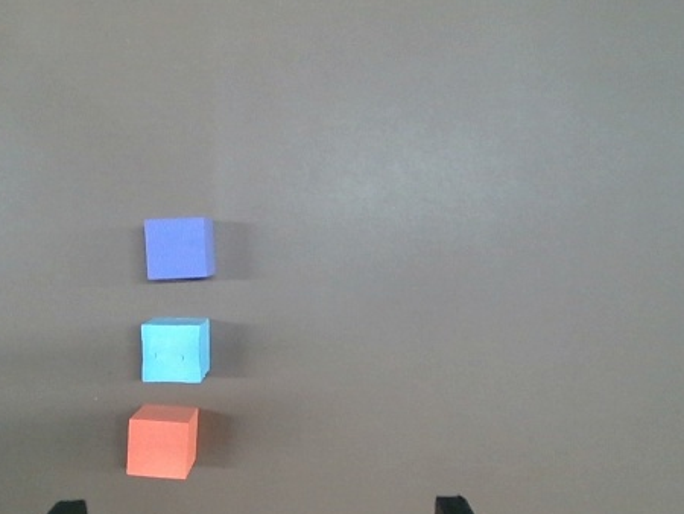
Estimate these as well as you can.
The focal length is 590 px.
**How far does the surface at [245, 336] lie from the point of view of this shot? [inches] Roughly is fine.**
25 in

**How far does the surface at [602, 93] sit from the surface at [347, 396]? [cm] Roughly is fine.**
43 cm

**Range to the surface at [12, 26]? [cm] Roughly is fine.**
61 cm

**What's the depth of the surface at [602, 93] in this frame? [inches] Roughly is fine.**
26 in

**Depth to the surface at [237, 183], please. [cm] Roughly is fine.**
64 cm

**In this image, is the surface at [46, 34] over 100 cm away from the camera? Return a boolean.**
false

